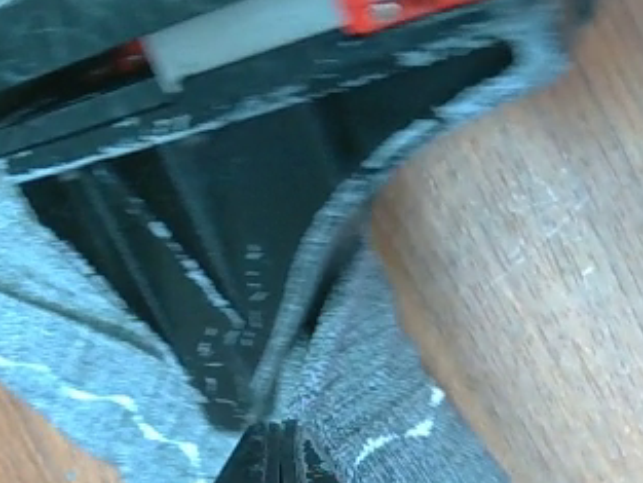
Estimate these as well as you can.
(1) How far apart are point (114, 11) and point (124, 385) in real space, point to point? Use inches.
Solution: 4.5
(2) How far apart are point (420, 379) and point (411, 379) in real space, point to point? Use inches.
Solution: 0.1
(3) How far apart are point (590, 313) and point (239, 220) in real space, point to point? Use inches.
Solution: 3.9
